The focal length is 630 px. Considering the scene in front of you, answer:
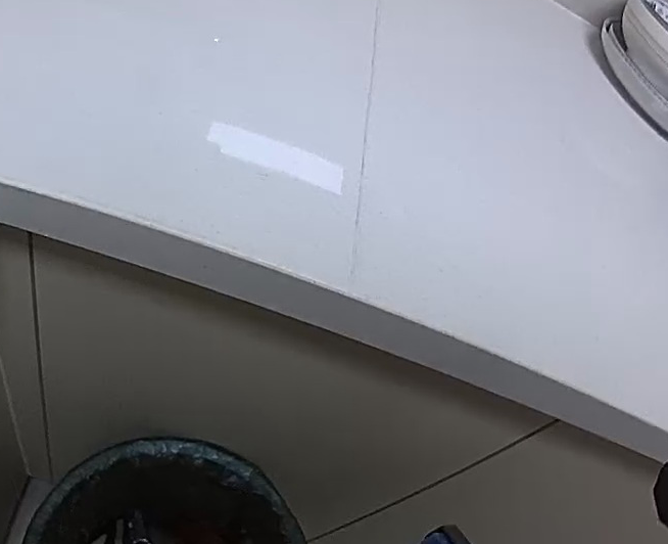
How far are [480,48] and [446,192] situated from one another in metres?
0.22

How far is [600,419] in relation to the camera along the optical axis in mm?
390

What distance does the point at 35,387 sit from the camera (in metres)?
0.56

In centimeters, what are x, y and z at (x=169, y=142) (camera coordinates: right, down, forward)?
(-9.1, -7.6, 34.8)

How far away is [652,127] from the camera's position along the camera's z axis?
631mm

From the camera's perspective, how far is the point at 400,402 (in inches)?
18.12

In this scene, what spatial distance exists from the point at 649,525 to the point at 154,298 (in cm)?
55.2

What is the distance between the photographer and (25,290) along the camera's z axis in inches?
16.24

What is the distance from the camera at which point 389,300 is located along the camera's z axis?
1.126ft

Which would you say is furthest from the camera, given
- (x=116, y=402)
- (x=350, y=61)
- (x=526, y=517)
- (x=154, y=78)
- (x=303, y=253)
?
(x=526, y=517)

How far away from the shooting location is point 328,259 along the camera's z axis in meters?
0.34

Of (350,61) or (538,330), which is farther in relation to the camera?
(350,61)

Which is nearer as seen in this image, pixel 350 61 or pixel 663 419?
pixel 663 419

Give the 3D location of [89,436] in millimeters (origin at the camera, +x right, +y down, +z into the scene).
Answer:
(-268, 181, 641)

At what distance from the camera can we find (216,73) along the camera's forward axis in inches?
15.58

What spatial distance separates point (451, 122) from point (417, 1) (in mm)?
173

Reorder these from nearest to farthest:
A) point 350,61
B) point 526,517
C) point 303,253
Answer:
point 303,253
point 350,61
point 526,517

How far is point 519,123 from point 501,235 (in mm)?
140

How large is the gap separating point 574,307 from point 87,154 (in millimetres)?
319

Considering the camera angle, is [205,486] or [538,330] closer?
[538,330]

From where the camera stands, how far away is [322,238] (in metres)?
0.35

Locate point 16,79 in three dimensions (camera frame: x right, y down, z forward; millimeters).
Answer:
(-184, -125, 337)

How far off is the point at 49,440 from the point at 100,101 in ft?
1.65
